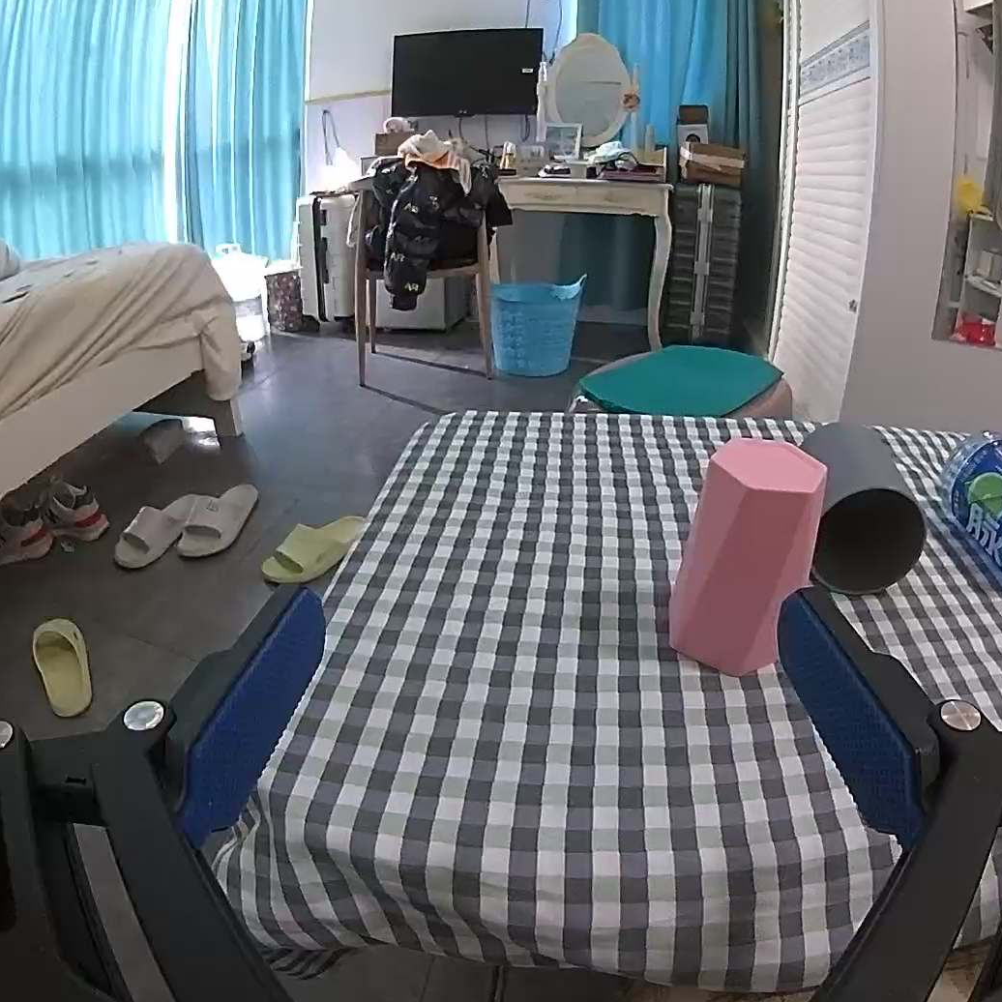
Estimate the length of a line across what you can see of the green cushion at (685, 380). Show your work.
True size: about 25.4 cm
Opposite edges: (584, 377), (774, 383)
Size in the image = sqrt((774 - 584)^2 + (383 - 377)^2) = 190 px
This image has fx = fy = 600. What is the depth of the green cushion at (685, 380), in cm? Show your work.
Distance from the camera = focal length * true size / size in the image = 600 * 25.4 / 190 = 80.2 cm
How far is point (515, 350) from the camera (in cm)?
212.3
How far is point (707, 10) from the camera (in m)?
2.167
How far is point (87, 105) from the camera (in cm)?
203.5
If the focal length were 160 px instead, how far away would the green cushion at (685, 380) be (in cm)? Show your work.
Distance from the camera = focal length * true size / size in the image = 160 * 25.4 / 190 = 21.4 cm
